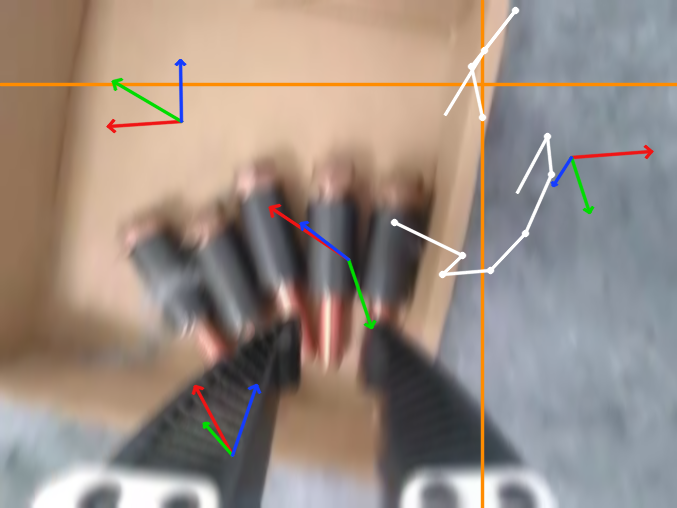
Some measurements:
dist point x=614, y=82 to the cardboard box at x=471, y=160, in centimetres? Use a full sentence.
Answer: A straight line from point x=614, y=82 to the cardboard box at x=471, y=160 would be 7.1 centimetres long.
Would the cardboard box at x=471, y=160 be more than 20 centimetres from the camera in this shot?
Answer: Nope
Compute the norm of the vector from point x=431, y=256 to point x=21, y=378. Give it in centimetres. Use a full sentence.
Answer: Point x=21, y=378 lies at a distance from point x=431, y=256 of about 14.5 centimetres.
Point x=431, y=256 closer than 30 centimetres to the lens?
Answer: Yep
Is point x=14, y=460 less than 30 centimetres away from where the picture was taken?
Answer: Yep
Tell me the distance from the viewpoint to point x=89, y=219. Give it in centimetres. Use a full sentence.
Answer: As far as I can tell, point x=89, y=219 is 18.4 centimetres from the camera.
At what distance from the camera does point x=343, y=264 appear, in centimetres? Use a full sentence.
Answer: Looking through the camera, point x=343, y=264 is about 16.6 centimetres away.
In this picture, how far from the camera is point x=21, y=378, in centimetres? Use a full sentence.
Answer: Point x=21, y=378 lies at roughly 16.3 centimetres from the camera.
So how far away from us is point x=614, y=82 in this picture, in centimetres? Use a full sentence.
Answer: Seen from the camera, point x=614, y=82 lies at a depth of 16.7 centimetres.
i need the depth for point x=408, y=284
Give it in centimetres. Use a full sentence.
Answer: In this image, the depth of point x=408, y=284 is roughly 16.5 centimetres.
